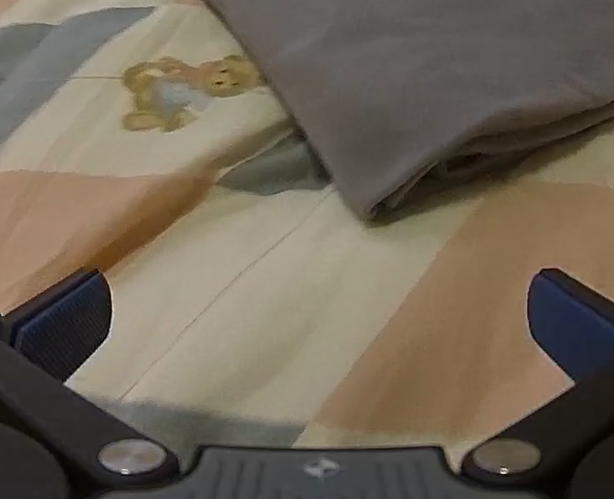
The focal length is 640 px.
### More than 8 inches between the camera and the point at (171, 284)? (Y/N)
Y.

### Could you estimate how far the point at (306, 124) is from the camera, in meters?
About 0.287 meters.

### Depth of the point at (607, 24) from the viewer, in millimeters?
About 309 millimeters.

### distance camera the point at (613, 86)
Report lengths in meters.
About 0.288 meters.

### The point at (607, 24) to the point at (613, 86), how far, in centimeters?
About 4.8 centimeters.

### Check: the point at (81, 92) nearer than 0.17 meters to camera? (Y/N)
N.

